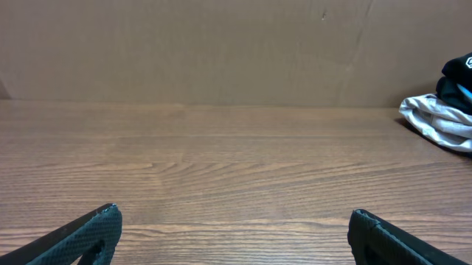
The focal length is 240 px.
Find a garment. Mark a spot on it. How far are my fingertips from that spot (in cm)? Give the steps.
Where the fingertips would meet: at (234, 217), depth ≈ 9.5 cm
Garment: at (443, 124), depth ≈ 49.5 cm
Ahead = object depth - fingertip depth = 49.5 - 9.5 = 40.0 cm
Right of the fingertips ≈ 43.3 cm
Down from the fingertips ≈ -5.2 cm
Distance = √(ahead² + right² + down²) = √(40.0² + 43.3² + (-5.2)²) = 59.2 cm
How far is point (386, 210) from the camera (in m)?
0.334
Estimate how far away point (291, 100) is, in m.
0.634
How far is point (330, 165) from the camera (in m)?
0.420
